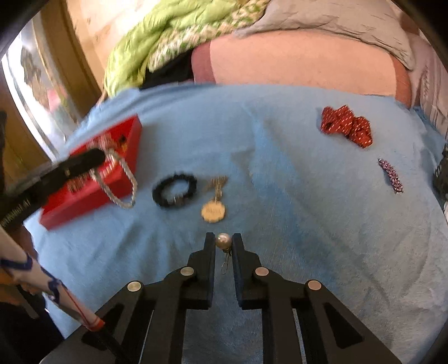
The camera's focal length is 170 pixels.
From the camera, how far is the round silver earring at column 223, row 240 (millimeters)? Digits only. 115
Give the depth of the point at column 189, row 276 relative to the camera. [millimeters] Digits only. 73
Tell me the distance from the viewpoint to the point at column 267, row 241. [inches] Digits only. 5.7
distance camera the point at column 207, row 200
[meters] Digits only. 0.188
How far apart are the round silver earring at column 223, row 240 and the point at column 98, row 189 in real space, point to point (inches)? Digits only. 7.7
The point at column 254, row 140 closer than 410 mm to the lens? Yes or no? yes
